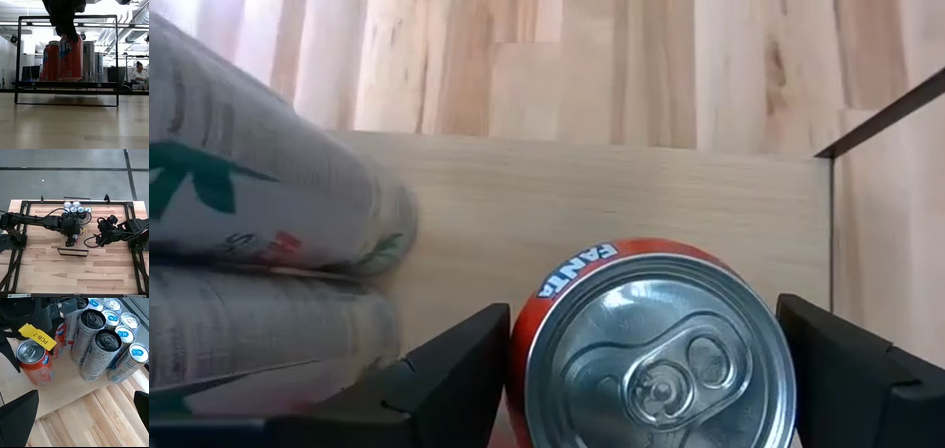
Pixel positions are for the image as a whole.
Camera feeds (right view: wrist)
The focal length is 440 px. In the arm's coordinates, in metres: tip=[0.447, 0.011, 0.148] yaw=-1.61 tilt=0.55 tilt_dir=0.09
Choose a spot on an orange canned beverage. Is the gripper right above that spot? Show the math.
Orange canned beverage: at (652, 365)
Where the gripper would land: (624, 323)
Offset right in the picture ≈ 0.006 m
Offset up in the picture ≈ -0.009 m
Picture right, in the arm's axes = (cos(yaw), sin(yaw)) = (cos(-1.61), sin(-1.61)) = (-0.039, -0.999)
Picture up, in the arm's axes = (-sin(yaw), cos(yaw)) = (0.999, -0.039)
Move = offset right × picture right + offset up × picture up = 0.006 × (-0.039, -0.999) + (-0.009) × (0.999, -0.039) = (-0.009, -0.006) m
Target = tip + move = (0.447, 0.011) + (-0.009, -0.006) = (0.438, 0.005) m
Distance to move = √((-0.009)² + (-0.006)²) = 0.011 m
Lined up (within 0.02 m)? 0.011 < 0.02, so yes
